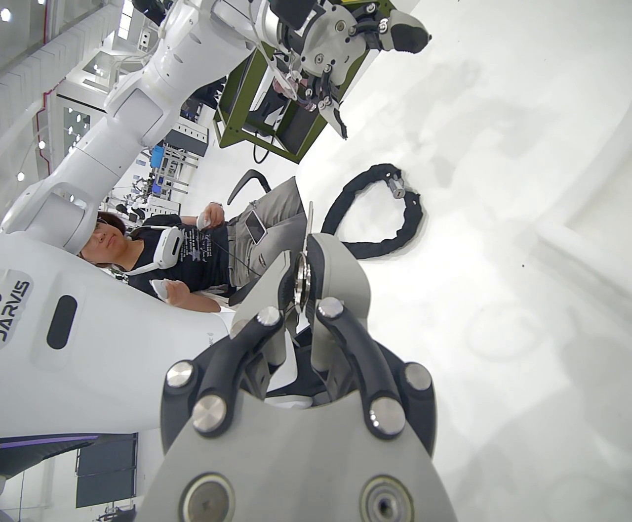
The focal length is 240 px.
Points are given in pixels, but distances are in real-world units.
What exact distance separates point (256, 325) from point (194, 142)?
5.161m

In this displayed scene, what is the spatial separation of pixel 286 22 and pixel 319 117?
834 mm

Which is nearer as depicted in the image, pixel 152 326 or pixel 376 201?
pixel 152 326

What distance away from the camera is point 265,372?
0.087 metres

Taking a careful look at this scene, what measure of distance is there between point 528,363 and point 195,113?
5397mm

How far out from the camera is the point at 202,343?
0.419 metres

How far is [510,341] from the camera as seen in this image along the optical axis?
25.6cm

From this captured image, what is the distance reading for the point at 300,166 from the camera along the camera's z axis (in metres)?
0.715

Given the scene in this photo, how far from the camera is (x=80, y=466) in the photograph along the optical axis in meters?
2.467

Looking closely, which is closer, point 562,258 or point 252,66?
point 562,258

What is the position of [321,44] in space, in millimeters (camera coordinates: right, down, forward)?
(17, -245, 265)

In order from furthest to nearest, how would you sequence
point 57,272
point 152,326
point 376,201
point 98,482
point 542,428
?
point 98,482 > point 376,201 > point 152,326 > point 57,272 > point 542,428

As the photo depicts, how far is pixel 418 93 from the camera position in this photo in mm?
419

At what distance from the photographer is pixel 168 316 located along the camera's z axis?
1.347ft

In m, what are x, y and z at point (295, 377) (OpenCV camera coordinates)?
(-0.030, 0.301, 0.565)

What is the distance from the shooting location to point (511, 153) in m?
0.287

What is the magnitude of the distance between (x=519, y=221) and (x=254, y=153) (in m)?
2.825

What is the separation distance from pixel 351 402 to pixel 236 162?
11.375 ft

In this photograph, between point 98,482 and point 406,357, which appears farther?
point 98,482

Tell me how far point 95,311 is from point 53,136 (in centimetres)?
611.9

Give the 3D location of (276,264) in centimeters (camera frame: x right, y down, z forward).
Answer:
(-1.5, 0.6, 11.6)

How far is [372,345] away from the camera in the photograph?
74 mm

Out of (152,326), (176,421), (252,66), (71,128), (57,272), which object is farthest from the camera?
(71,128)
